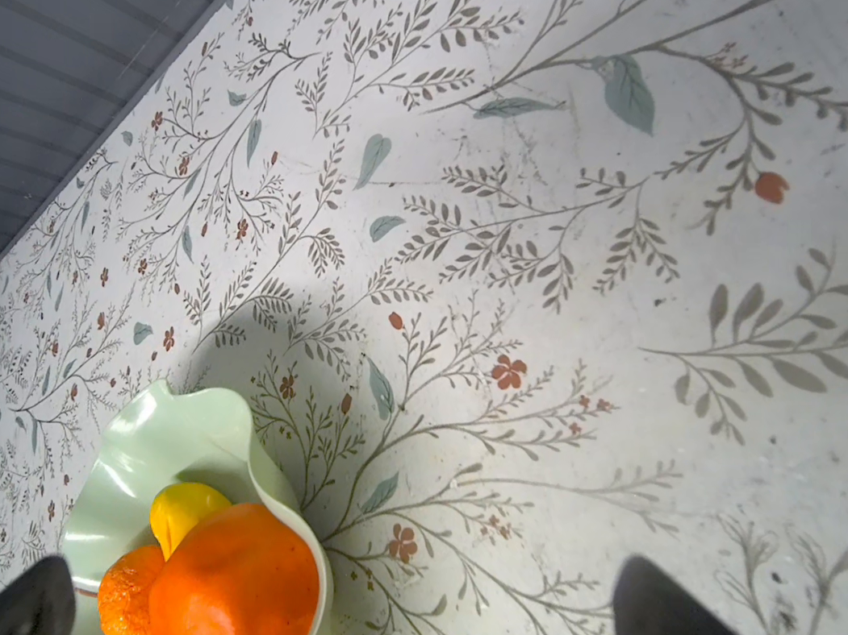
Which side of the large orange fruit at (x=236, y=587) do I nudge, right or left, so it ends up closer to the middle of the image?
left
Should someone push the small round orange at (x=128, y=578) rightward, as the camera sees it, to bring it within the gripper's reach?
yes
